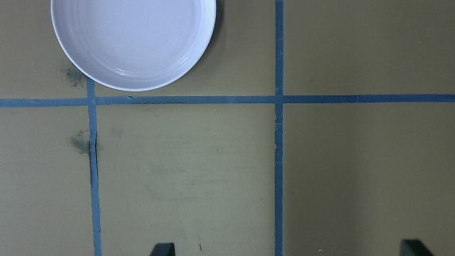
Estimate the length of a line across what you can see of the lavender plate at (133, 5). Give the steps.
Real size ~ 19.8 cm
Edges: (51, 8), (216, 8)
Size in pixels = 216 - 51 = 165 px
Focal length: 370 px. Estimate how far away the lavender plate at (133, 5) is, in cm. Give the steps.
Distance from the camera = focal length * real size / size in pixels = 370 * 19.8 / 165 = 44.4 cm
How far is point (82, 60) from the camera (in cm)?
44.7
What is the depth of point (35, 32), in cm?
46.5
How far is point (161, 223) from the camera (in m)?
0.48
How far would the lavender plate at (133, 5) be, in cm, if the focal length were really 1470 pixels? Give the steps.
Distance from the camera = focal length * real size / size in pixels = 1470 * 19.8 / 165 = 176.4 cm
